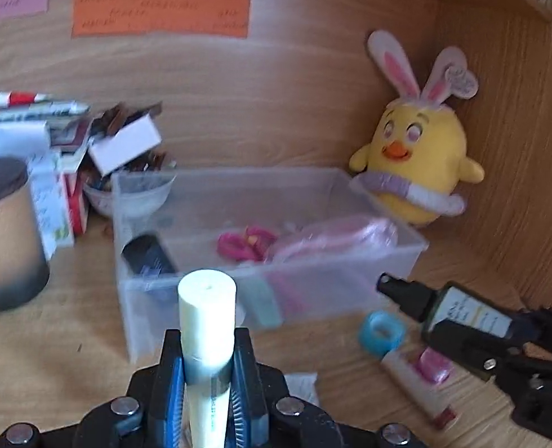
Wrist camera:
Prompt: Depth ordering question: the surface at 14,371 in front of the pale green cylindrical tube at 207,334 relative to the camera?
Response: no

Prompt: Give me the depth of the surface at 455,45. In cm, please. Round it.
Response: 44 centimeters

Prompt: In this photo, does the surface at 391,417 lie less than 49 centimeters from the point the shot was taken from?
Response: yes

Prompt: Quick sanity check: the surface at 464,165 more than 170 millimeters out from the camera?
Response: yes

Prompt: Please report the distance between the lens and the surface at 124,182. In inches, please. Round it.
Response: 12 inches

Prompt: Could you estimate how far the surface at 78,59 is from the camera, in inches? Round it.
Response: 13 inches

